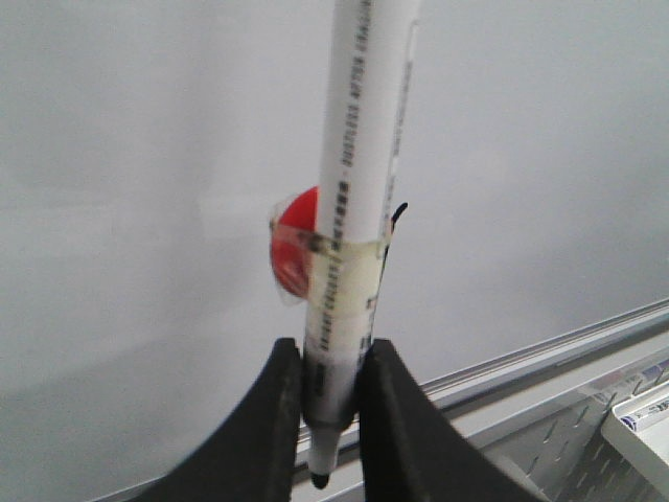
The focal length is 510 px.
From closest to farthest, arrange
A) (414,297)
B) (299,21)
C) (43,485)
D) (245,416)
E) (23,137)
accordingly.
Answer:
(245,416) → (23,137) → (299,21) → (43,485) → (414,297)

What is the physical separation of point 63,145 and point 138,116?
0.019m

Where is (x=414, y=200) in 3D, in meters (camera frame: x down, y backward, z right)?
(-0.011, -0.195, 0.030)

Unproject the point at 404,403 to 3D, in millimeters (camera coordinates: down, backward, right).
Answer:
(29, -86, 11)

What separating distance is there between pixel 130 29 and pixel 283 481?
10.5 centimetres

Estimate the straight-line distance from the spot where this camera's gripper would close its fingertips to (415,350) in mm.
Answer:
135

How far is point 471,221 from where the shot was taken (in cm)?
21.8

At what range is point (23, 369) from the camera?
147mm

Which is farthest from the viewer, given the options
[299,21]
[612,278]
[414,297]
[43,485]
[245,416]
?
[612,278]

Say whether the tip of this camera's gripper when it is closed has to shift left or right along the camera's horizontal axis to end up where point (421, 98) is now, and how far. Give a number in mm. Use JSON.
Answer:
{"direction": "right", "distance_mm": 29}

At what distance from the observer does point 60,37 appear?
0.115 m

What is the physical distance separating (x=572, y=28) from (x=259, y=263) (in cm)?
14.5

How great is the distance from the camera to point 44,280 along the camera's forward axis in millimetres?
138

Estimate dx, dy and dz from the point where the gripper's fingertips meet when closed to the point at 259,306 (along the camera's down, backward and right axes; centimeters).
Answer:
(-0.6, -6.5, -2.6)

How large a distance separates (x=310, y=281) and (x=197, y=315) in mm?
83

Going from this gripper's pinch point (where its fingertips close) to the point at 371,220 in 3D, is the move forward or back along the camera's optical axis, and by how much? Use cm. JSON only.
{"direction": "back", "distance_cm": 2.7}

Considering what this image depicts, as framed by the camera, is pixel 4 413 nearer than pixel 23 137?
No

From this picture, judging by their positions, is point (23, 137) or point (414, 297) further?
point (414, 297)

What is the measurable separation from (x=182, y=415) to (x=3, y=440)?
0.055m

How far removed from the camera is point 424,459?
0.070 meters

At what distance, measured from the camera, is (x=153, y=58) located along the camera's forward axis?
126 millimetres

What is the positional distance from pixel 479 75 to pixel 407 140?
0.035m

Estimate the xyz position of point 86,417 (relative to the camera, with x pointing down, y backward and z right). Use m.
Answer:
(0.060, -0.166, -0.079)

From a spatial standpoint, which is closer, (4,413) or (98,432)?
(4,413)

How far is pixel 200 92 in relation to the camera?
0.446 ft

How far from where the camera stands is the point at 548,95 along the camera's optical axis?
0.676 feet

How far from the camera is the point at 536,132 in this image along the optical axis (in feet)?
0.699
